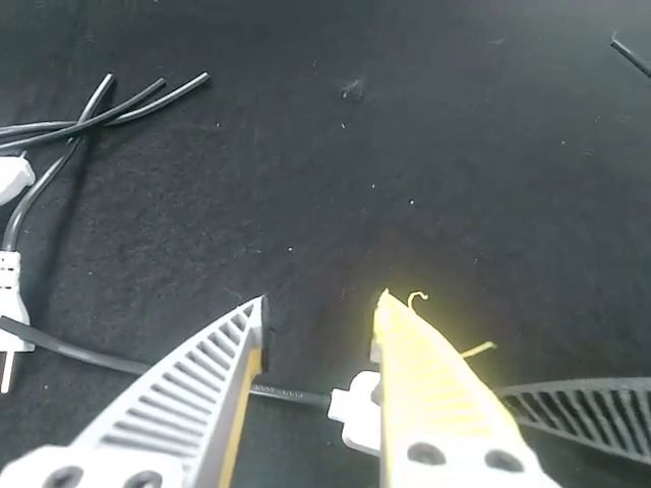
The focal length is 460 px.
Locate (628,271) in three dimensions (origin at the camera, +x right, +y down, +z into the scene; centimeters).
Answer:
(17.1, 1.9, 25.3)

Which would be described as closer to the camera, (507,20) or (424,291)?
(424,291)

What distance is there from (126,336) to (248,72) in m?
0.171

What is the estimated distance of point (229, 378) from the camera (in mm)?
94

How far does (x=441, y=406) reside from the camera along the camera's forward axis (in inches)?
3.15

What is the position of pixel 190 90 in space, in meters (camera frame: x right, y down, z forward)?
(-0.071, -0.084, 0.266)

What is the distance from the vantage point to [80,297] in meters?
0.197

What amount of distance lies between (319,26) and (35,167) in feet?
0.655

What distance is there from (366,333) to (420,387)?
0.128m

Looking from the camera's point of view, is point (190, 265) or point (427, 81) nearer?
point (190, 265)

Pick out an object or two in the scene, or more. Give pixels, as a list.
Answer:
- cord (290, 392)

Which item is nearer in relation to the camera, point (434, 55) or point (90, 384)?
point (90, 384)

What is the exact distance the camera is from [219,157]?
0.246m

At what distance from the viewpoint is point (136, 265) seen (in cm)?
20.8

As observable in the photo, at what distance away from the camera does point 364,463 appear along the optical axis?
0.185 meters

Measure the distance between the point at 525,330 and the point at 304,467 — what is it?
123mm

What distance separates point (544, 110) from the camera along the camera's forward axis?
1.016 feet

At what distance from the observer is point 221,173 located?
241 mm
